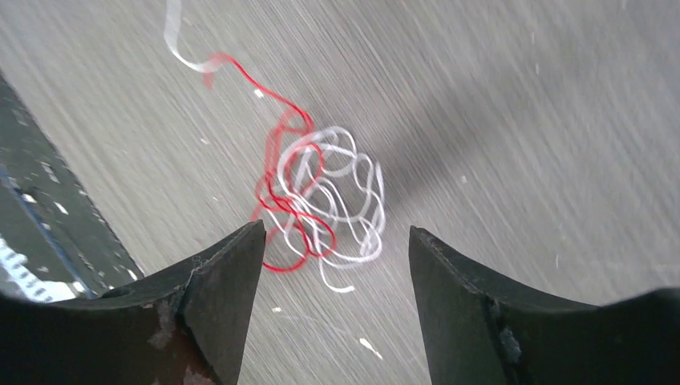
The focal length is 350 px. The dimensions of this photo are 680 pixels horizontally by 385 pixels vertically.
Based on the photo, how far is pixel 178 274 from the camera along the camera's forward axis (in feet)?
0.291

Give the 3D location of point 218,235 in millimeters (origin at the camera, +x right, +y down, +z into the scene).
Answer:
(-109, 37, 304)

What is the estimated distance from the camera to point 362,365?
30.7cm

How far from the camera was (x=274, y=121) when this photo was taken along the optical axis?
278 mm

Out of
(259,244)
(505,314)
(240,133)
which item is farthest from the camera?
(240,133)

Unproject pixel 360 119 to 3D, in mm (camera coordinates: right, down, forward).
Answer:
(14, -58, 268)

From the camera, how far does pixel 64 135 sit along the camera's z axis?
309 millimetres

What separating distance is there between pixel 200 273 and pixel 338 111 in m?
0.201

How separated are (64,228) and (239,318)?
0.312 m

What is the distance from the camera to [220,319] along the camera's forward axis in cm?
9.7

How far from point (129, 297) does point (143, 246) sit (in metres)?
0.285

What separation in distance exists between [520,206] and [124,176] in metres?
0.333

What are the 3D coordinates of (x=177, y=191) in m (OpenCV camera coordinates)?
(-0.144, -0.002, 0.303)

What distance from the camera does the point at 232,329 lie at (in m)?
0.110

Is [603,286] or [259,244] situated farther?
[603,286]

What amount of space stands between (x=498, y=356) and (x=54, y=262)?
1.346ft

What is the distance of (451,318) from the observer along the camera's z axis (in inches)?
3.67

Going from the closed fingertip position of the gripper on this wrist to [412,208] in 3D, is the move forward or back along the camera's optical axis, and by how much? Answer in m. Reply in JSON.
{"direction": "forward", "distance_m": 0.125}

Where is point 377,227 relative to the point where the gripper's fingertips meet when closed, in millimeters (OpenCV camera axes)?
(32, 10, 132)

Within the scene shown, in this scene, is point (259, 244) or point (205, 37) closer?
point (259, 244)

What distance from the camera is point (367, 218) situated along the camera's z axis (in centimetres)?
28.1

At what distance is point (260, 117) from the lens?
0.279 metres

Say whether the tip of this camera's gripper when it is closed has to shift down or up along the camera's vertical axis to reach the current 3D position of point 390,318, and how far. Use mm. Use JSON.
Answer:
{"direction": "down", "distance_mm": 90}

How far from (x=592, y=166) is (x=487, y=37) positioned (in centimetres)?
12.0

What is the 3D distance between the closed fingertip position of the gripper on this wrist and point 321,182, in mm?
135

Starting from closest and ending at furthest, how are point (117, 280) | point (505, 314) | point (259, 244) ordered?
1. point (505, 314)
2. point (259, 244)
3. point (117, 280)

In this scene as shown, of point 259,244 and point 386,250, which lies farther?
point 386,250
